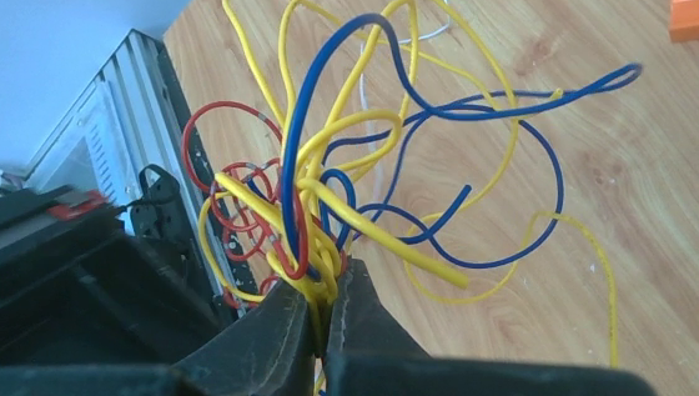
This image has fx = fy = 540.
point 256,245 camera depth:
46.4 cm
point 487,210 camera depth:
35.1 cm
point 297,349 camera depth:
8.6 cm
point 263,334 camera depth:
8.9 cm
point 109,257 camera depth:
17.7 cm
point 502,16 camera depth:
36.7 cm
